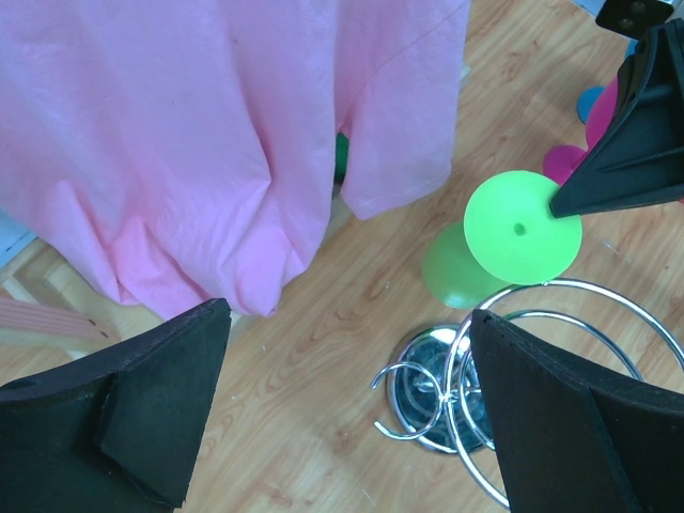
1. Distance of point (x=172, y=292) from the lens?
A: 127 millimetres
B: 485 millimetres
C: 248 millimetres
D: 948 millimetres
B
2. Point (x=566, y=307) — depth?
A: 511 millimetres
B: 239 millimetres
A
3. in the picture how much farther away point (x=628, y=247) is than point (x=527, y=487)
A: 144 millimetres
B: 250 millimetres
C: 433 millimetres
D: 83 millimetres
C
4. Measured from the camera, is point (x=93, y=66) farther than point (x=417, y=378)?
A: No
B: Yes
A
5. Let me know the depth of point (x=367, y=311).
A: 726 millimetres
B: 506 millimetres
B
